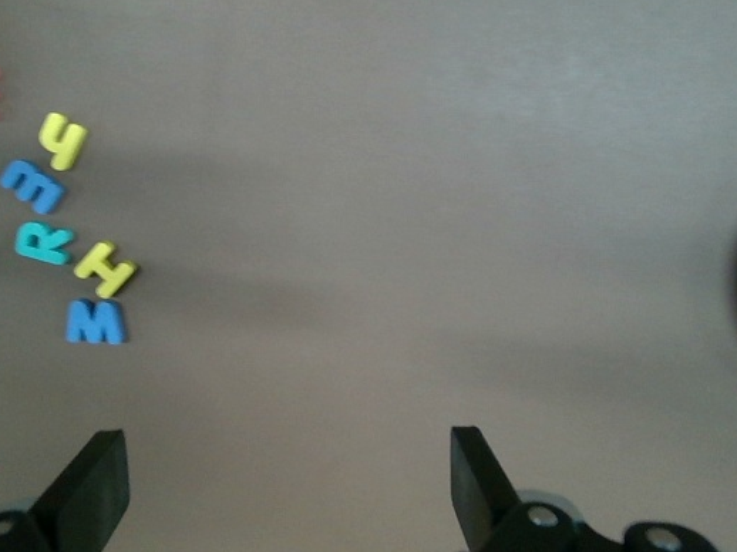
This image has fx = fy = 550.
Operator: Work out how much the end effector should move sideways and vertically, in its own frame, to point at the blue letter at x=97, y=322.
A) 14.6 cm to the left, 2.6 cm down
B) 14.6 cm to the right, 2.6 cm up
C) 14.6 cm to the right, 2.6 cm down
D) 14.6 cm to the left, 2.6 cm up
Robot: A
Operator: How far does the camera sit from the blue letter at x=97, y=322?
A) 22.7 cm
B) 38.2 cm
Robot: B
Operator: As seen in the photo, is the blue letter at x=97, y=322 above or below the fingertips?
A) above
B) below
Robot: A
